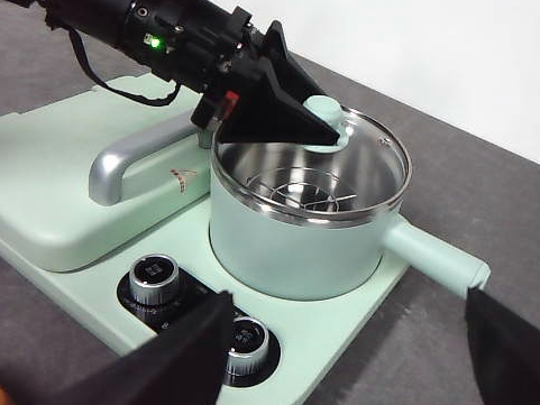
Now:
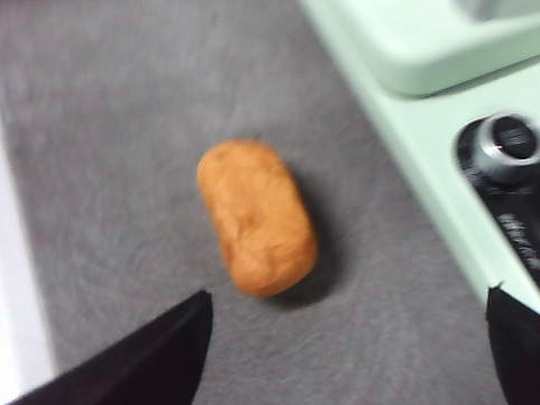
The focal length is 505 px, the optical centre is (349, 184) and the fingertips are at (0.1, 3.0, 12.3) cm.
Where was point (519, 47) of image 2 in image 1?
[150, 213]
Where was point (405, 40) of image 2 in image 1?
[58, 228]
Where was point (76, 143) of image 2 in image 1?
out of view
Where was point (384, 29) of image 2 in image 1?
[40, 225]
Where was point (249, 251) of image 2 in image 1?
out of view
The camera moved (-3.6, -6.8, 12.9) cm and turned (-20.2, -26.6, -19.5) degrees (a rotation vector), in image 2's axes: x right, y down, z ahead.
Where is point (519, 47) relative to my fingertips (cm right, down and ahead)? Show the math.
In image 1: (150, 213)
Lens distortion: small
With the camera's turn undone = (150, 213) rotated by (20.2, 26.6, 19.5) degrees = (421, 6)
Parallax in x = 421 − 519 = -98 px
Pixels from centre = 421 − 349 = 72 px
Depth = (focal length × move right − pixels from centre × move ahead) / parallax = (505 × (-3.6) − 72 × 12.9) / (-98) = (-1818 − 928.8) / (-98) = -2746.8 / (-98) = 28.0 cm
Right of the camera = (x − centre x) × depth / focal length = (519 − 349) × 28.0 / 505 = 9.4 cm
Down from the camera = (y − centre y) × depth / focal length = (47 − 184) × 28.0 / 505 = -7.6 cm
From the fingertips = (right, down, depth) − fingertips = (9.4, -7.6, 28.0) − (0.1, 3.0, 12.3) = (9.3, -10.6, 15.7) cm
If I closed now, would that point be between the fingertips? no
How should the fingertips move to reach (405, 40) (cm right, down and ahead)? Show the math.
In image 1: (58, 228)
Lens distortion: small
With the camera's turn undone = (58, 228) rotated by (20.2, 26.6, 19.5) degrees = (341, -2)
Parallax in x = 341 − 405 = -64 px
Pixels from centre = 341 − 349 = -8 px
Depth = (focal length × move right − pixels from centre × move ahead) / parallax = (505 × (-3.6) − (-8) × 12.9) / (-64) = (-1818 − (-103.2)) / (-64) = -1714.8 / (-64) = 26.8 cm
Right of the camera = (x − centre x) × depth / focal length = (405 − 349) × 26.8 / 505 = 3.0 cm
Down from the camera = (y − centre y) × depth / focal length = (40 − 184) × 26.8 / 505 = -7.6 cm
From the fingertips = (right, down, depth) − fingertips = (3.0, -7.6, 26.8) − (0.1, 3.0, 12.3) = (2.9, -10.6, 14.5) cm
If I closed now, would that point be between the fingertips? no
